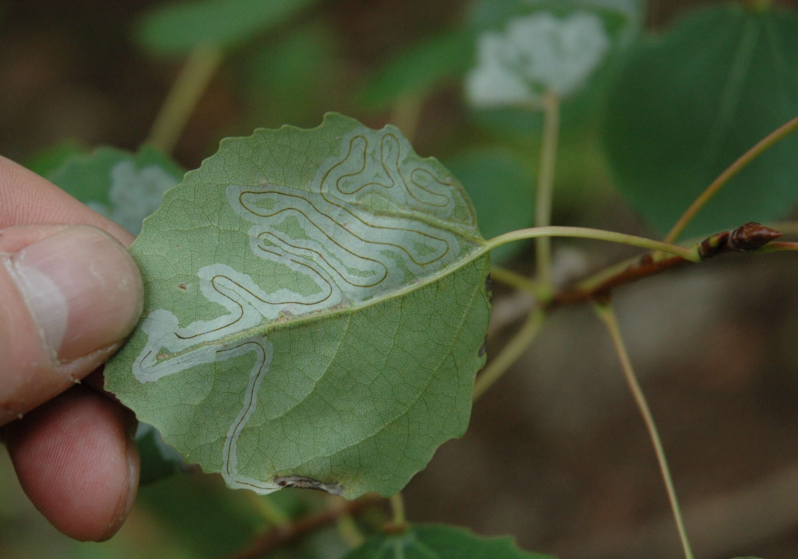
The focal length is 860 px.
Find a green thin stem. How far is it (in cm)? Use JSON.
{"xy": [592, 234], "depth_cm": 10.5}
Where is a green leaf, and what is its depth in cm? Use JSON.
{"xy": [309, 311], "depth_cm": 10.5}
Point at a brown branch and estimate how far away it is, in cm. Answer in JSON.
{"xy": [664, 263], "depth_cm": 11.4}
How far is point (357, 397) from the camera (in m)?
0.11
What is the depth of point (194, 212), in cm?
10.5
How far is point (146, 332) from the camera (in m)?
0.10
